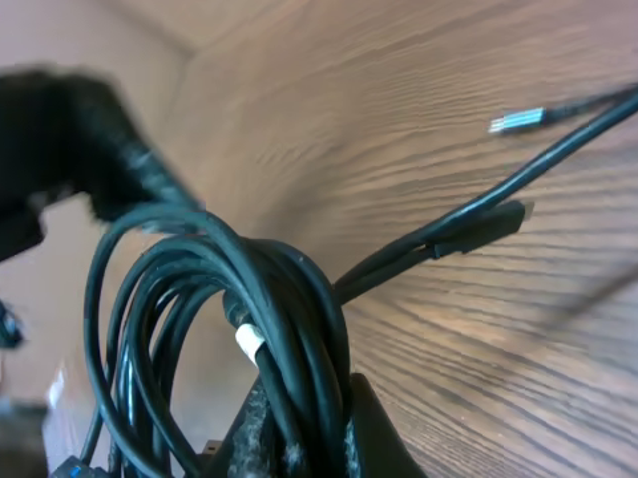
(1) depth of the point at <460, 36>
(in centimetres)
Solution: Looks like 30.7 centimetres.
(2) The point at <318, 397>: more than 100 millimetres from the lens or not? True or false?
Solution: false
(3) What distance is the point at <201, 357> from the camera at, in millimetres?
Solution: Roughly 444 millimetres.
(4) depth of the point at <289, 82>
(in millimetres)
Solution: That's 502 millimetres.
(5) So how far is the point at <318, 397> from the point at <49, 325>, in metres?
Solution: The distance is about 0.922 metres.
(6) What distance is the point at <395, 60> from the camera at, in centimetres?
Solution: I'd estimate 35.7 centimetres.
